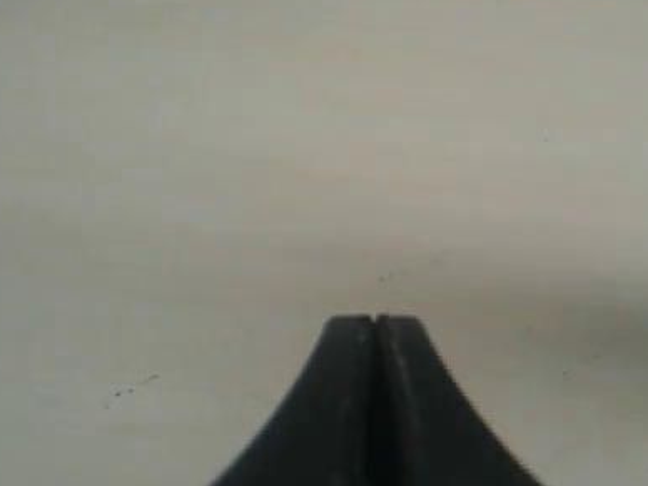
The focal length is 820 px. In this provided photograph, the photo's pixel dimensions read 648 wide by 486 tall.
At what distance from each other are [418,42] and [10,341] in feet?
1.10

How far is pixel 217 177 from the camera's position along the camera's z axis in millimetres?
440

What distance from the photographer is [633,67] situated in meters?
0.54

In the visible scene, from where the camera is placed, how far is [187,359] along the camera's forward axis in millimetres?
348

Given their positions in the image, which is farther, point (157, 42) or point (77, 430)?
point (157, 42)

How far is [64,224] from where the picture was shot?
41.1cm

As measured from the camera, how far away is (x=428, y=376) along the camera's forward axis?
9.8 centimetres

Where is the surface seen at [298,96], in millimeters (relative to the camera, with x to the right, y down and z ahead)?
(-16, -91, 505)

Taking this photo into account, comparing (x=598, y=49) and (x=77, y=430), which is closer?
(x=77, y=430)

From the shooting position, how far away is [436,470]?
0.08m

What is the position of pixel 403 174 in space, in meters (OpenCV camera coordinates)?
(0.043, -0.037, 0.444)

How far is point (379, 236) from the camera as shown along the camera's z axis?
15.96 inches

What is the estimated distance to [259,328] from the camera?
36.1cm

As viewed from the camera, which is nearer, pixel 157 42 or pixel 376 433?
pixel 376 433

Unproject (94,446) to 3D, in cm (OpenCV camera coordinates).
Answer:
(-8.4, 7.4, 31.8)

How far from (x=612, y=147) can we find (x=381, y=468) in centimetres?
40.6

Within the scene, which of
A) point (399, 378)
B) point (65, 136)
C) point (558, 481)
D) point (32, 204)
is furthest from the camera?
point (65, 136)

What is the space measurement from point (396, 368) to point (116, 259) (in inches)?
12.21

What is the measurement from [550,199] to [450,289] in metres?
0.09

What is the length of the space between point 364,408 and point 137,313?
28.6 centimetres

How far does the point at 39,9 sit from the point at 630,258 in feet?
1.43

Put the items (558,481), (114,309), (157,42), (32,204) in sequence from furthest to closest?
(157,42) → (32,204) → (114,309) → (558,481)

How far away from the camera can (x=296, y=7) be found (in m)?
0.60
